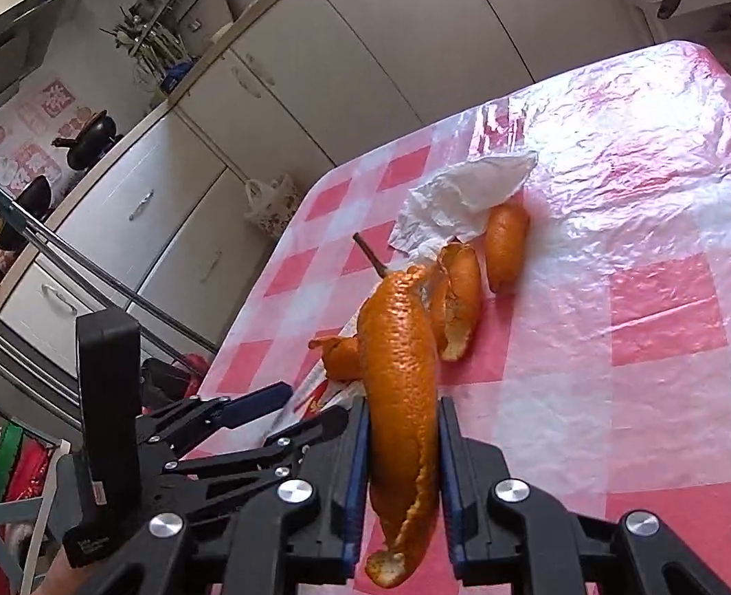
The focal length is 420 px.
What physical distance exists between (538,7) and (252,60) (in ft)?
2.855

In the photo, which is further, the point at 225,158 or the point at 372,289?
the point at 225,158

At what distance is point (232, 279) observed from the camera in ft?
4.876

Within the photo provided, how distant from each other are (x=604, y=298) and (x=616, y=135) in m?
0.147

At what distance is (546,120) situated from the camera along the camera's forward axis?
31.5cm

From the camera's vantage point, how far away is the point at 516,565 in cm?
5.8

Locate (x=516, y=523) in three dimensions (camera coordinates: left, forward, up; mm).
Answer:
(-27, 65, -41)

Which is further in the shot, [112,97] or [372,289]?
[112,97]

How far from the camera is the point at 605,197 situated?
22.3 cm

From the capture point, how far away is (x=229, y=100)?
1311 mm

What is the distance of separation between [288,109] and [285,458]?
1.323 metres

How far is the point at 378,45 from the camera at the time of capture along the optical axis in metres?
1.046

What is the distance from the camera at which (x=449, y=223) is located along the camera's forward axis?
0.979ft

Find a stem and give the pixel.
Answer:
(371,256)

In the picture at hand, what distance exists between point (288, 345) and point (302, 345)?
21 millimetres

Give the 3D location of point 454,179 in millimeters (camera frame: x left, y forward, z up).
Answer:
(-64, 296, 87)

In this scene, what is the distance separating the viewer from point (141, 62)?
63.79 inches

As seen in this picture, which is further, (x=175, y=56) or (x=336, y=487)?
(x=175, y=56)
